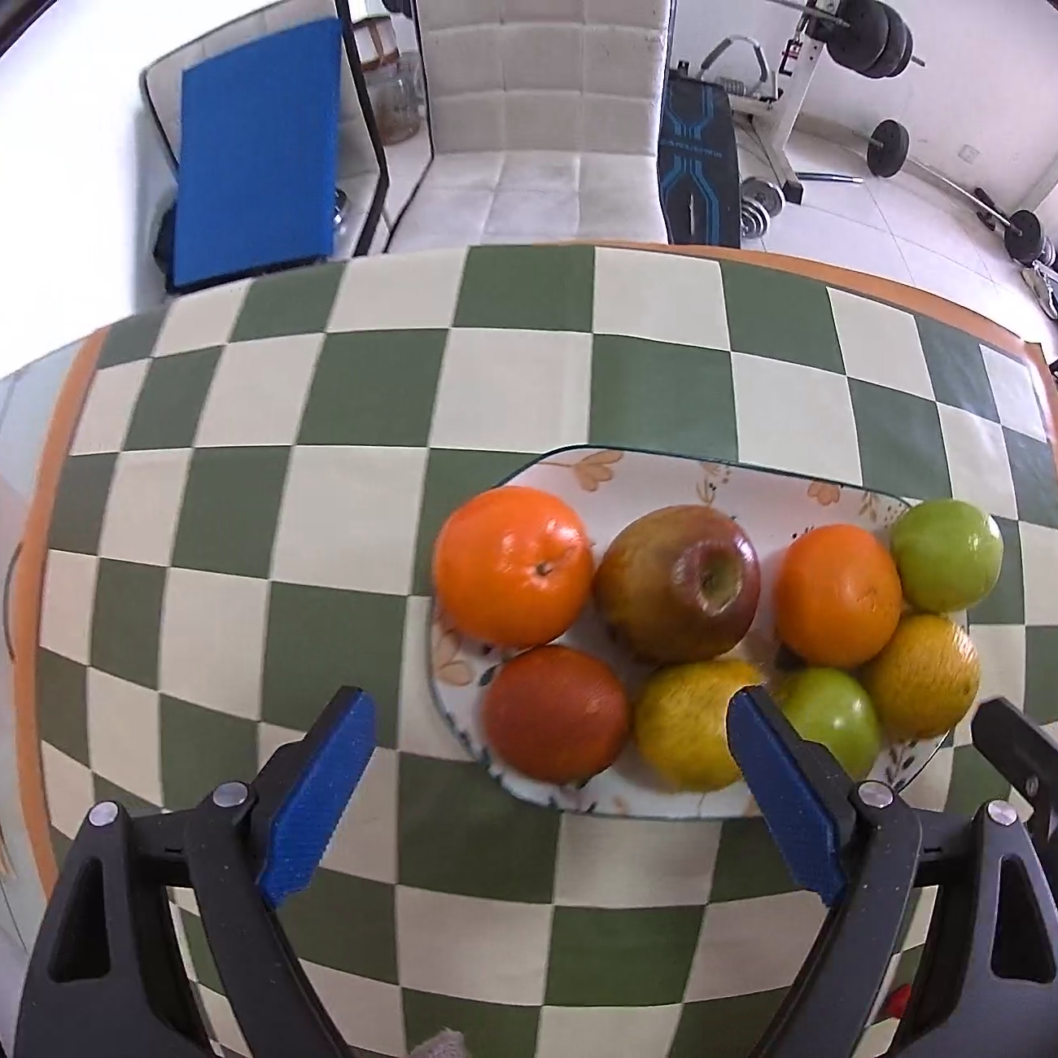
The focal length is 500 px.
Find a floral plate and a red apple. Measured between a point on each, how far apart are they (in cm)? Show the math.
Floral plate: pixel (593, 477), depth ~ 22.1 cm
Red apple: pixel (679, 583), depth ~ 16.7 cm
Offset in the image plane ~ 5.1 cm
Depth offset = 22.1 - 16.7 = 5.4 cm
Total distance = sqrt(offset in the image plane**2 + depth offset**2) = sqrt(5.1**2 + 5.4**2) = 7.4 cm
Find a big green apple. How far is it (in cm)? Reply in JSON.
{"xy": [946, 554], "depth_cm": 16.8}
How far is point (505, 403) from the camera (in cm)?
24.9
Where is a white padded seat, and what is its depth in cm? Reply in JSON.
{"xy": [536, 146], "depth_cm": 66.0}
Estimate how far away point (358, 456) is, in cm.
24.5
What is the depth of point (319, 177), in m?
0.521
